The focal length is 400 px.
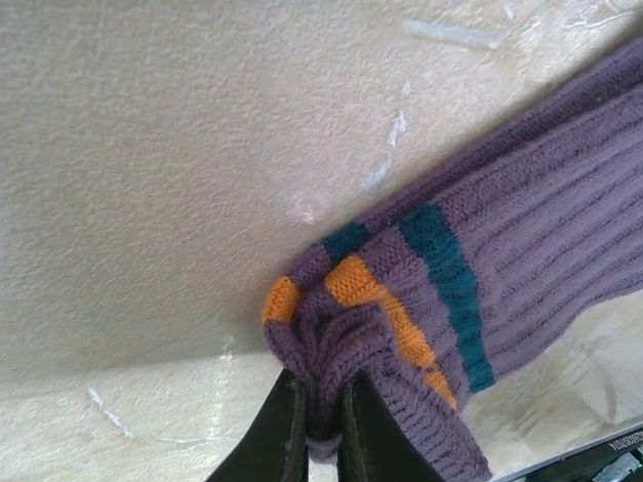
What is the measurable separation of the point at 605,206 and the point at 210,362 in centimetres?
11.8

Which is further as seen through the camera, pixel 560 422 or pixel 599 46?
pixel 560 422

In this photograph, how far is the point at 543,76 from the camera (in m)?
0.091

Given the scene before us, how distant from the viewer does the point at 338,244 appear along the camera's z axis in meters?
0.088

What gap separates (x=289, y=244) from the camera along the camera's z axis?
0.087 m

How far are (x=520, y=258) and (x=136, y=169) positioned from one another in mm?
98

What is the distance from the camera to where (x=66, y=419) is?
8.8 cm

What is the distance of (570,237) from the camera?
11.7 centimetres

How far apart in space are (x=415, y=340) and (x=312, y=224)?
42 mm

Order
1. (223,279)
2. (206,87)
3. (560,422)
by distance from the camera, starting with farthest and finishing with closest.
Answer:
(560,422) > (223,279) > (206,87)

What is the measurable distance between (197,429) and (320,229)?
0.065m

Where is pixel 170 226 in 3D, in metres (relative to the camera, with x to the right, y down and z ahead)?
(-0.028, -0.003, 0.074)

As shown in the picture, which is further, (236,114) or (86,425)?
(86,425)

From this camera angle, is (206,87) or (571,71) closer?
(206,87)

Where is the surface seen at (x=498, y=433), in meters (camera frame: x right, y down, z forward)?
(0.088, 0.095, 0.199)

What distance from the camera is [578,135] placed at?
9.6 cm

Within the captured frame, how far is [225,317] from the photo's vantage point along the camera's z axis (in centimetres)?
9.1

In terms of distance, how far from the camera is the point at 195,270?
81 mm

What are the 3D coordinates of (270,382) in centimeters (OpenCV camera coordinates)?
(-1.4, 3.8, 10.9)

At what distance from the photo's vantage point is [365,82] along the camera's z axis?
0.075 metres

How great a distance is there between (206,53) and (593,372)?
9.39 inches

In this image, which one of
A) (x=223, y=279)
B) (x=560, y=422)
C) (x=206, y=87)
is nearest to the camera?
(x=206, y=87)

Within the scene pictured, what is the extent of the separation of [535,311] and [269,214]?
0.097 meters
